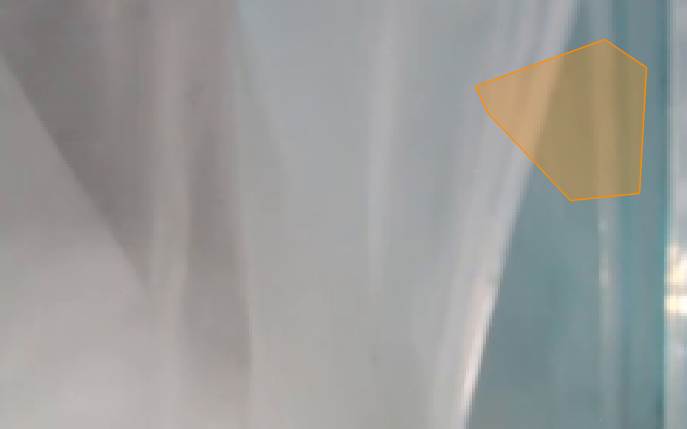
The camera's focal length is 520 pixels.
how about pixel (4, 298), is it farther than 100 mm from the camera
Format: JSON {"result": true}
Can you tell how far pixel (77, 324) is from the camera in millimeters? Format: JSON {"result_mm": 218}
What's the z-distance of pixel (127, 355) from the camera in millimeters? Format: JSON {"result_mm": 219}
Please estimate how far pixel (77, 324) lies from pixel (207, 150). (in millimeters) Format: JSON {"result_mm": 85}
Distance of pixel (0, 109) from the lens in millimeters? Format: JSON {"result_mm": 228}
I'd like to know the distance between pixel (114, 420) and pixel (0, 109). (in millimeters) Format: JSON {"result_mm": 125}
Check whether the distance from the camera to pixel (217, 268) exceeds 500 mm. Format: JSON {"result": false}
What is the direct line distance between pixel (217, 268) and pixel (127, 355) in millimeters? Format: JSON {"result_mm": 48}
